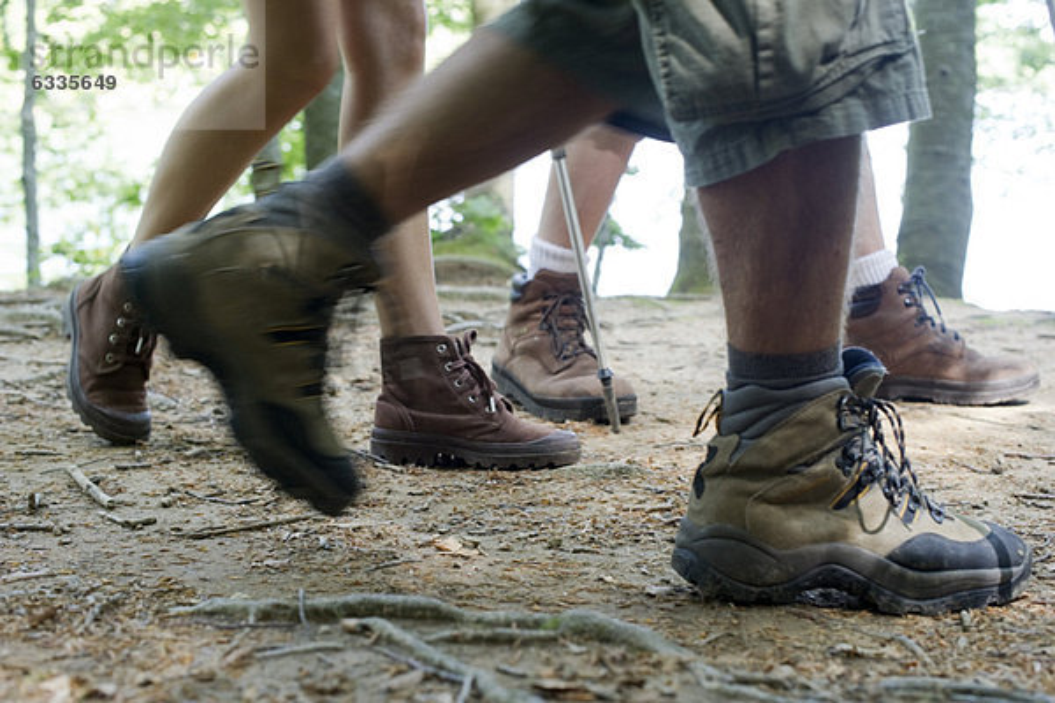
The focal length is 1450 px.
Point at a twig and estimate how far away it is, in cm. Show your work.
Pixel: (243, 528)
Edges: (173, 533), (315, 515)
Apparent size = √((315 - 173)² + (533 - 515)²) = 143 px
Real size ≈ 12.8 cm
Depth = focal length · real size / apparent size = 1450 · 12.8 / 143 = 129.8 cm
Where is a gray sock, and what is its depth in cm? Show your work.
Pixel: (774, 389)
Edges: (721, 412), (841, 359)
Apparent size = √((841 - 721)² + (412 - 359)²) = 131 px
Real size ≈ 10.3 cm
Depth = focal length · real size / apparent size = 1450 · 10.3 / 131 = 114.0 cm
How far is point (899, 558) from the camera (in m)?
1.130
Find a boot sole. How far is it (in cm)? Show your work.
Pixel: (834, 577)
Edges: (672, 559), (1020, 591)
Apparent size = √((1020 - 672)² + (591 - 559)²) = 349 px
Real size ≈ 27.3 cm
Depth = focal length · real size / apparent size = 1450 · 27.3 / 349 = 113.4 cm
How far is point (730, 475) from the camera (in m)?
1.149
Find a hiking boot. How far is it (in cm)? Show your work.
Pixel: (837, 519)
Edges: (693, 491), (1031, 561)
Apparent size = √((1031 - 693)² + (561 - 491)²) = 345 px
Real size ≈ 27.1 cm
Depth = focal length · real size / apparent size = 1450 · 27.1 / 345 = 113.9 cm
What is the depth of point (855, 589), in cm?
113.1
